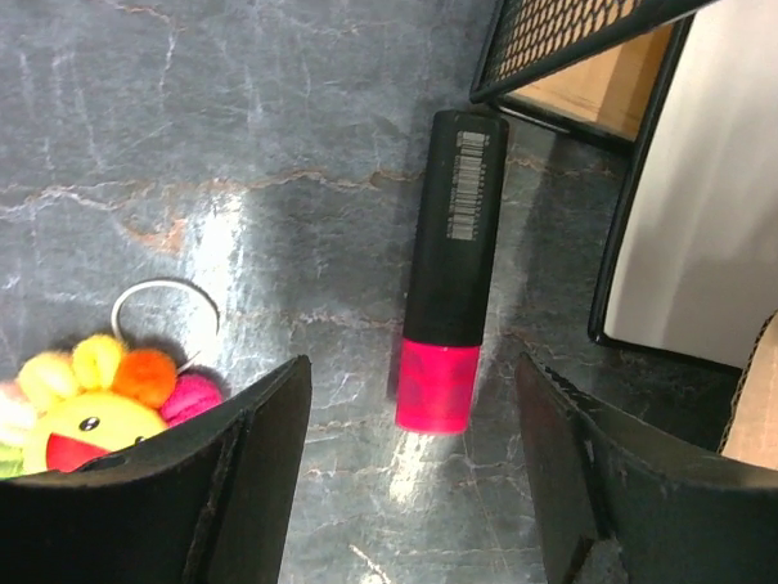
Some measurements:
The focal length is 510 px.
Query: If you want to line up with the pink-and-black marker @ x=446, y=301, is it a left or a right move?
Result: right
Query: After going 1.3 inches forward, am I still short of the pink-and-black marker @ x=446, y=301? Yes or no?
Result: No
